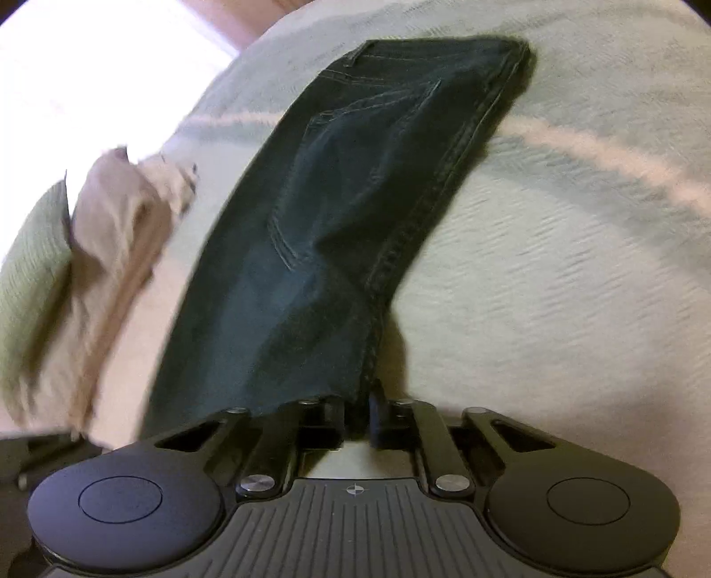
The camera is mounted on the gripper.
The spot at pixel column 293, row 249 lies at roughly 22.4 centimeters from the camera.
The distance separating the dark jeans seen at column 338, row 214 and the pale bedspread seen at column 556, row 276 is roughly 13.8 centimeters.
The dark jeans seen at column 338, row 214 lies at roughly 20.9 centimeters from the camera.
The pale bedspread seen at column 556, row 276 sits 13.0 centimeters from the camera.
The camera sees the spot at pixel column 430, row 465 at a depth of 6.3 centimeters.
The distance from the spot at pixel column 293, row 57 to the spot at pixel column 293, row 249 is 43.8 centimeters.
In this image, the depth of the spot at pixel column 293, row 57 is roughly 42.9 centimeters.
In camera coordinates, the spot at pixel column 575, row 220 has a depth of 13.1 centimeters.
